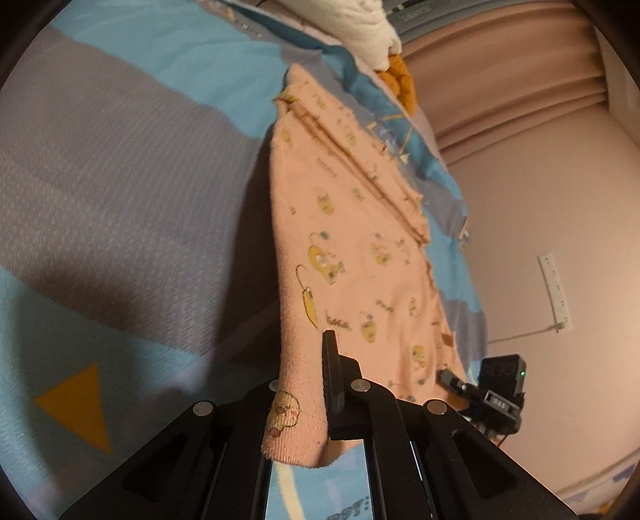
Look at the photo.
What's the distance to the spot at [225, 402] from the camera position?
98 millimetres
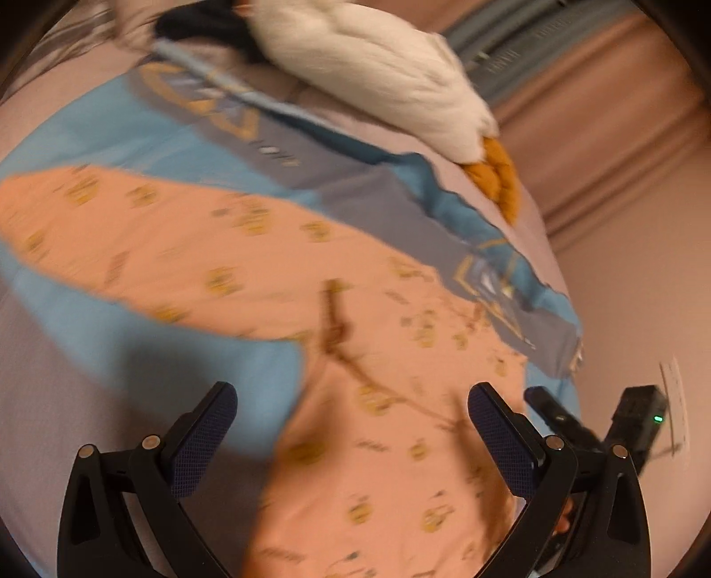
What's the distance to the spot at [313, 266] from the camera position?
243 millimetres
